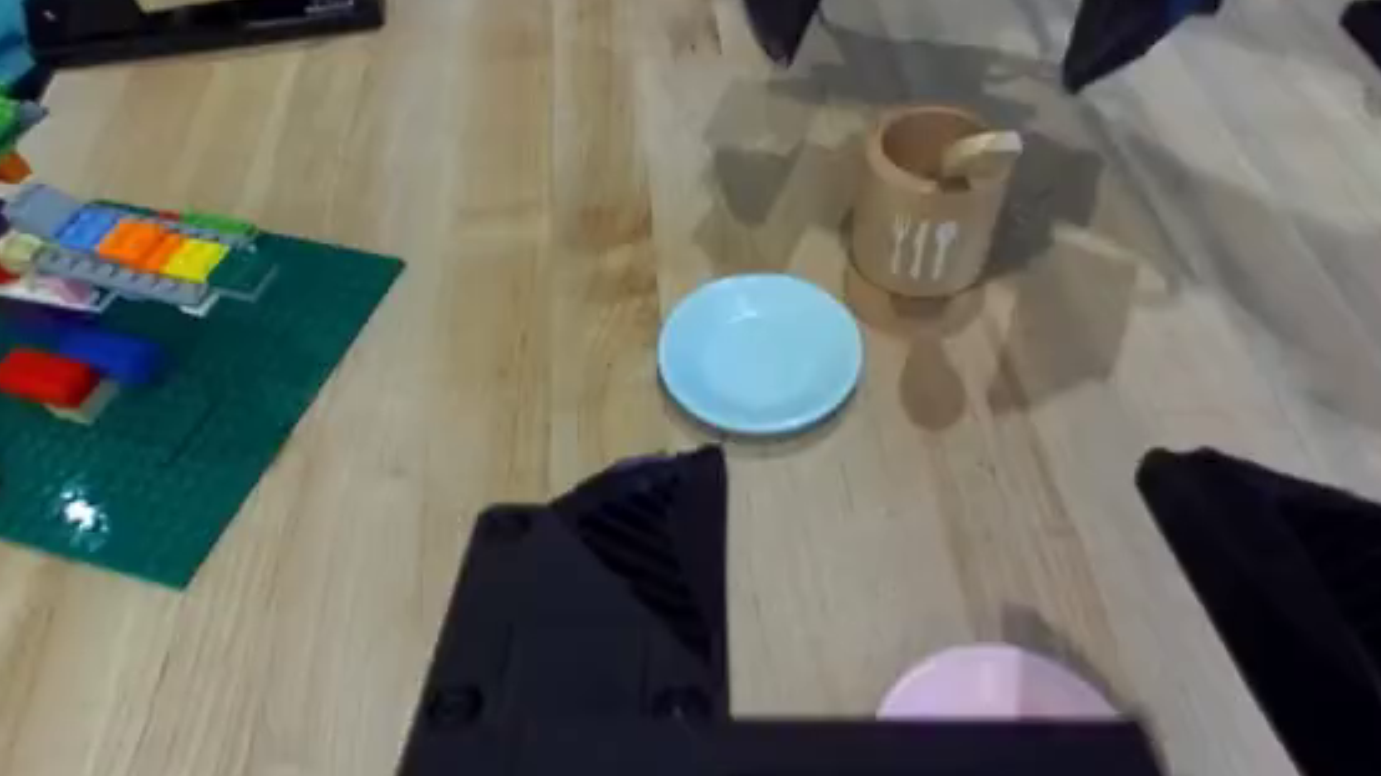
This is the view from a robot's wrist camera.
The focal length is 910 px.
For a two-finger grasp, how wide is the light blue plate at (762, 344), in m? ~0.079 m.
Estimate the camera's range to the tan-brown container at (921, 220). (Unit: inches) ~13.7 in.
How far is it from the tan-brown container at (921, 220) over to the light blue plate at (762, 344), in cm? ~7.8 cm.
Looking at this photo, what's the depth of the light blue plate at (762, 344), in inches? ~14.3 in.
